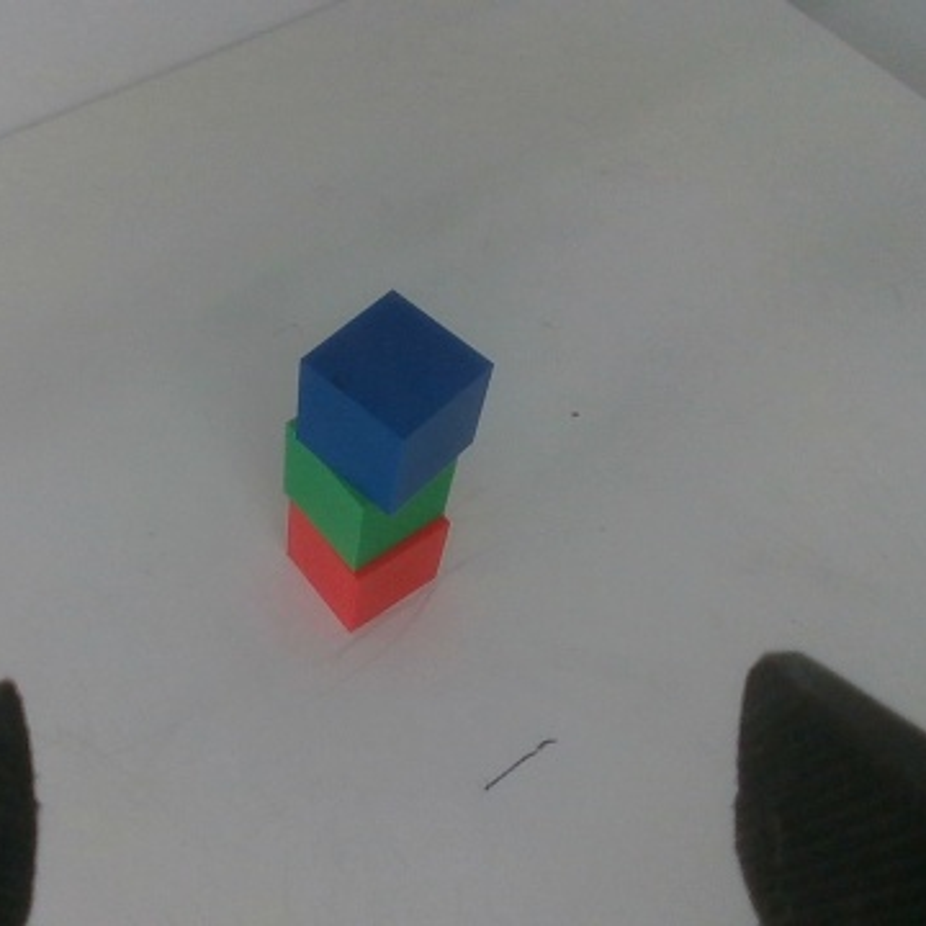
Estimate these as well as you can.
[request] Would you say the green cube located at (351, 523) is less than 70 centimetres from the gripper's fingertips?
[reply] yes
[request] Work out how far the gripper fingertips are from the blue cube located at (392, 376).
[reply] 12.0 inches
